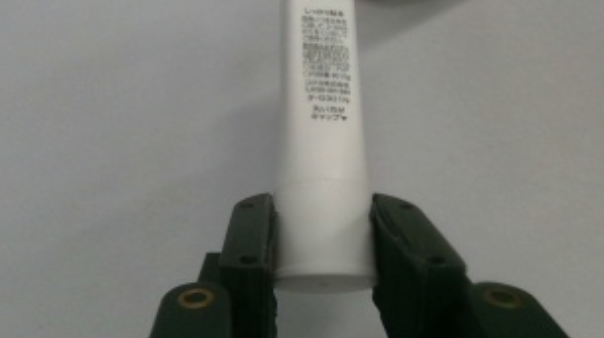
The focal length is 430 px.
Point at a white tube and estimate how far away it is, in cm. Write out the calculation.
Pixel: (319, 117)
Edges: (284, 130), (363, 130)
Apparent size = 363 - 284 = 79 px
Actual size ≈ 1.7 cm
Depth = focal length * actual size / apparent size = 430 * 1.7 / 79 = 9.3 cm
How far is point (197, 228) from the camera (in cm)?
13.8
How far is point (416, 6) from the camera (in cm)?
19.0
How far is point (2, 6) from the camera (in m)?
0.16
